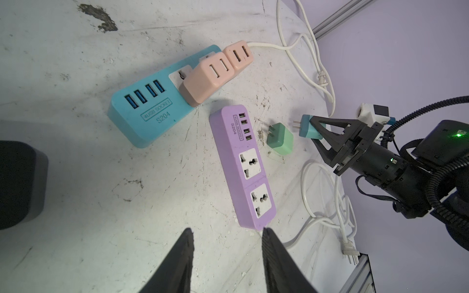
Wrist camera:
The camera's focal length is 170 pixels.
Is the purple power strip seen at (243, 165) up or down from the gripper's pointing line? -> Down.
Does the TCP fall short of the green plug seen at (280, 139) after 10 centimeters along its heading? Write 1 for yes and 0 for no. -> 1
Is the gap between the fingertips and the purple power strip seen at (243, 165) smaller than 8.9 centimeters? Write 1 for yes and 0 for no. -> 0
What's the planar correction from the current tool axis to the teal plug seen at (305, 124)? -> 16 centimeters right, 3 centimeters down.
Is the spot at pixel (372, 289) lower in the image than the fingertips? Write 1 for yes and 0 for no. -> 1.
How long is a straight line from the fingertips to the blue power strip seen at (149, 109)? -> Approx. 13 centimeters.
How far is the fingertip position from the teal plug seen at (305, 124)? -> Approx. 30 centimeters.
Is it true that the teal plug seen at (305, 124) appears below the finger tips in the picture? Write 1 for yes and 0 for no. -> 0.
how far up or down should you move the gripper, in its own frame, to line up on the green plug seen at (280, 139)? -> 4 centimeters down.
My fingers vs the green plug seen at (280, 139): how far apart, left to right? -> 9 centimeters right.
